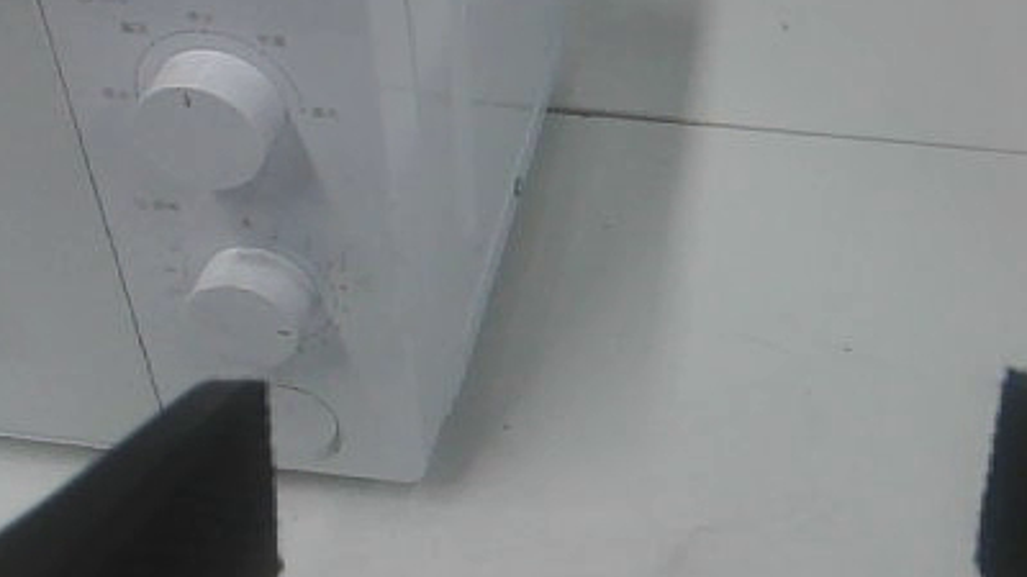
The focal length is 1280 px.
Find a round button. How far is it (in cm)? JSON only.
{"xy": [211, 114], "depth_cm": 34.2}
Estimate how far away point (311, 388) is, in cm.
43.2
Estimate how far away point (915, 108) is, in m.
0.670
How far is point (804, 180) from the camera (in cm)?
62.2
